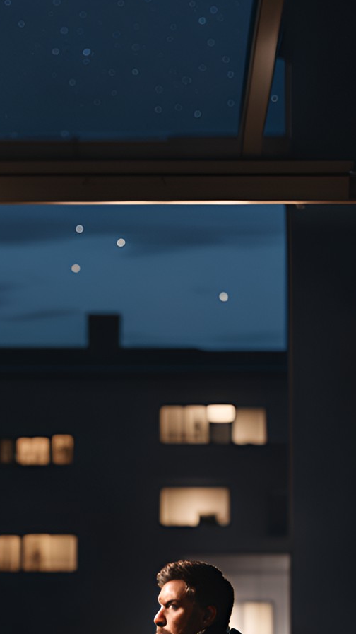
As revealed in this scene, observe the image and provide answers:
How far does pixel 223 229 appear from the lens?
4520 millimetres

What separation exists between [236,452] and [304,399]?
33 cm

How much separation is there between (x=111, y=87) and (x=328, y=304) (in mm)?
1171

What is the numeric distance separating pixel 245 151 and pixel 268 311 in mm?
611

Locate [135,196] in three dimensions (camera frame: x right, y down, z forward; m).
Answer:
(-0.16, -0.45, 4.43)

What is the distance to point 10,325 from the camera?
440 centimetres

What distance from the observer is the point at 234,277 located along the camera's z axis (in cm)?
448

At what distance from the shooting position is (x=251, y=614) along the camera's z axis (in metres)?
4.28

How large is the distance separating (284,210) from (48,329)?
1014mm

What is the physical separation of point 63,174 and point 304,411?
1.28 metres

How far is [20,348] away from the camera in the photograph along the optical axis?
4389 millimetres

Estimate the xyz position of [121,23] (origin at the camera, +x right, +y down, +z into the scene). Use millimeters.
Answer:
(-221, -1107, 4559)

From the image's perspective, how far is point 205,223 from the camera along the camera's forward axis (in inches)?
178

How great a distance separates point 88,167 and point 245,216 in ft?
2.06

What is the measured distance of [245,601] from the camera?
14.0 ft

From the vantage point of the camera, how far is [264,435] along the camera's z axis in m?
4.41

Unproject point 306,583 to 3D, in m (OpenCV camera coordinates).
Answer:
(0.49, 1.01, 4.34)

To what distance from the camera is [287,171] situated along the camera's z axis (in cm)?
450
